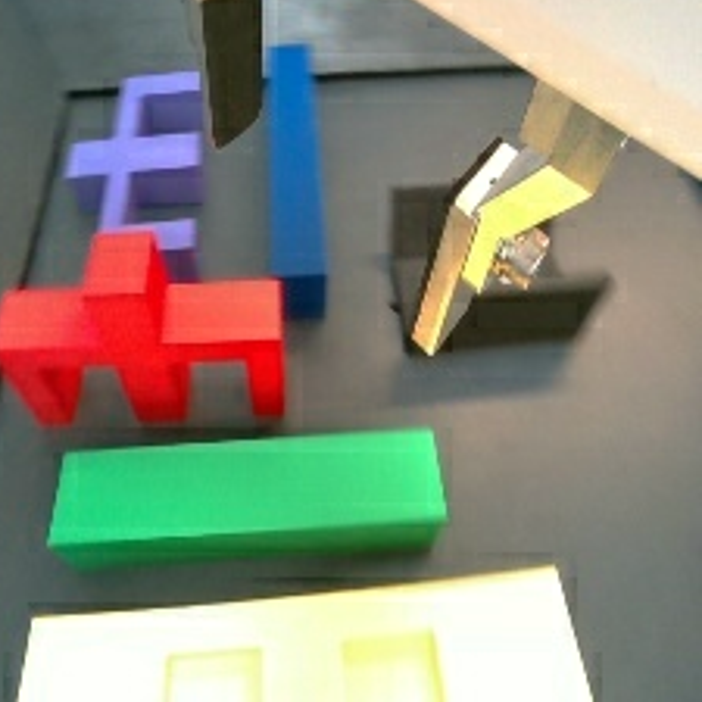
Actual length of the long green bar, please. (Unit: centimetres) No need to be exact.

20 cm

